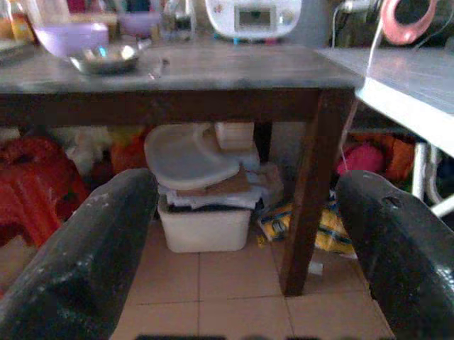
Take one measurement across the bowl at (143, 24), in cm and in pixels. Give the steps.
Physical span ≈ 11.3 cm
Edges: (120, 24), (157, 24)
Span in pixels = 157 - 120 = 37 px
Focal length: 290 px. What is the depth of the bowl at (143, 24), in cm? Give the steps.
Depth = focal length × physical span / span in pixels = 290 × 11.3 / 37 = 88.6 cm
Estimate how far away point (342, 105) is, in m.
0.575
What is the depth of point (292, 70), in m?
0.598
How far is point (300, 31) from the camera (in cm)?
94.8
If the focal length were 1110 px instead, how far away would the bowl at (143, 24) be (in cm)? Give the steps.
Depth = focal length × physical span / span in pixels = 1110 × 11.3 / 37 = 339.0 cm
